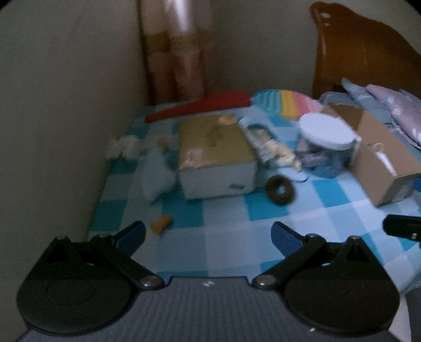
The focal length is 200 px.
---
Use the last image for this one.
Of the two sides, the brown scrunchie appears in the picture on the right.
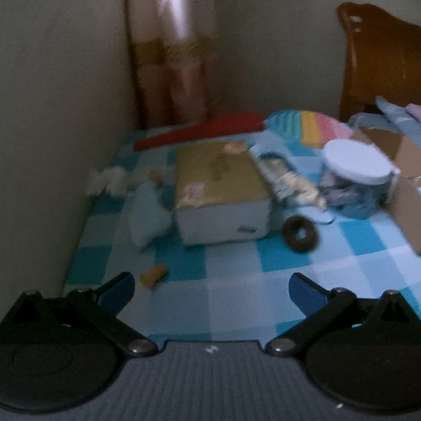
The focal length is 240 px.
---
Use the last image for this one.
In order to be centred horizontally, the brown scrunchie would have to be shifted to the left.
